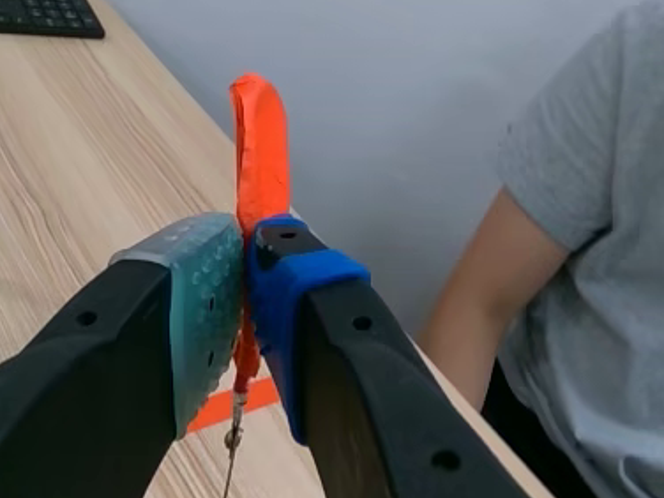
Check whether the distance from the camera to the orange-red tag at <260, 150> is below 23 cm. Yes.
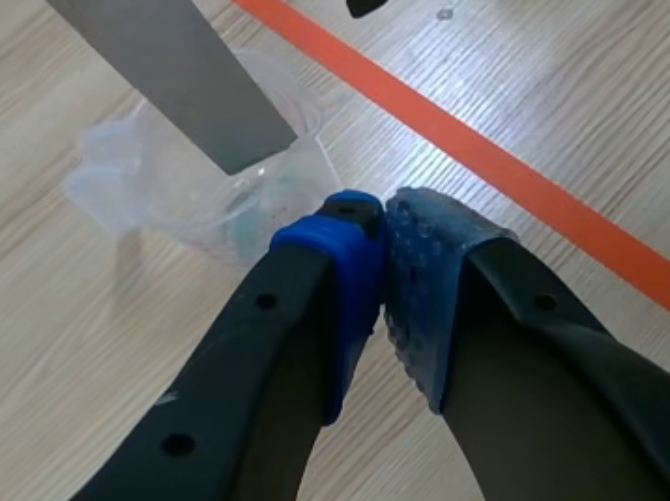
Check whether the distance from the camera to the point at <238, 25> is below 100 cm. Yes.
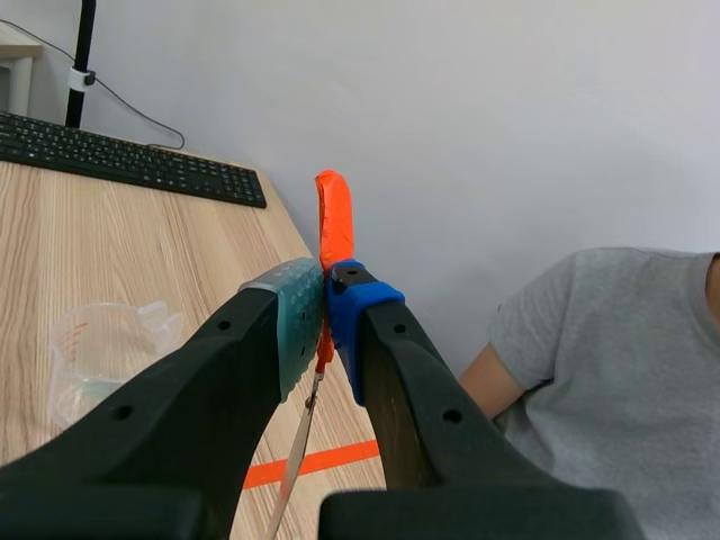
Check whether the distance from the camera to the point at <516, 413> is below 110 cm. Yes.
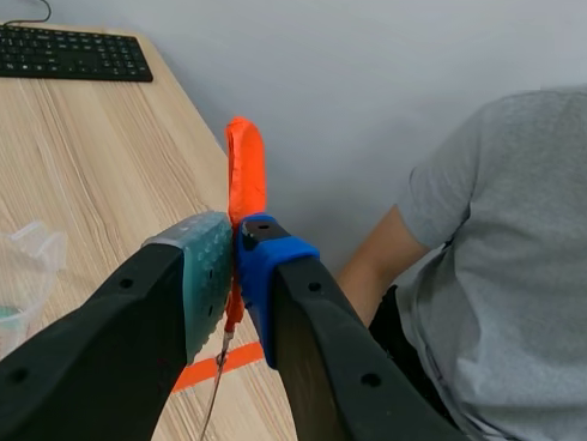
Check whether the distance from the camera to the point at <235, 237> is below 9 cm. No.
